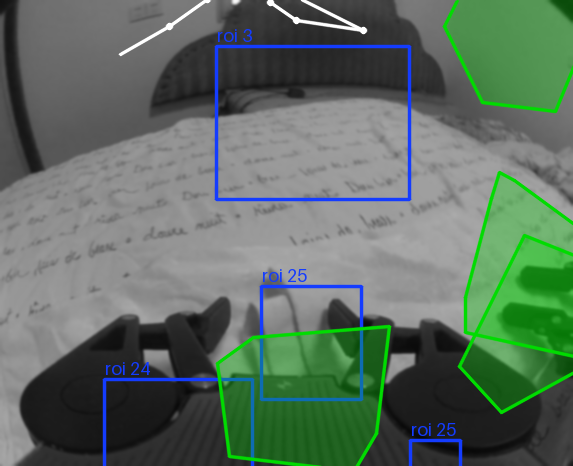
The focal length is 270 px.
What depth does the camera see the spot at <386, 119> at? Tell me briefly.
Close to 581 mm.
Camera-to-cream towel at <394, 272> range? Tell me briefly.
Roughly 195 mm.
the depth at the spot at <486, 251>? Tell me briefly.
215 mm, roughly.
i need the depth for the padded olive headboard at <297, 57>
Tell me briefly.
Estimated at 1192 mm.
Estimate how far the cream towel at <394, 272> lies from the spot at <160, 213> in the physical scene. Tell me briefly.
Looks like 260 mm.
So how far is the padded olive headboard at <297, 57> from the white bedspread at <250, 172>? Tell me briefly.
Around 1218 mm, point to point.
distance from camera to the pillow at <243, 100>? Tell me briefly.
Looks like 1014 mm.
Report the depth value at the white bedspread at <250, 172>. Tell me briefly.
Close to 366 mm.
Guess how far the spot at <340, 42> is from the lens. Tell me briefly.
That's 1199 mm.
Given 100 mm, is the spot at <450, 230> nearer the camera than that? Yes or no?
no
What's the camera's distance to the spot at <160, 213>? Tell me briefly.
Approximately 296 mm.
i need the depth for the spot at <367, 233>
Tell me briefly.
Around 235 mm.
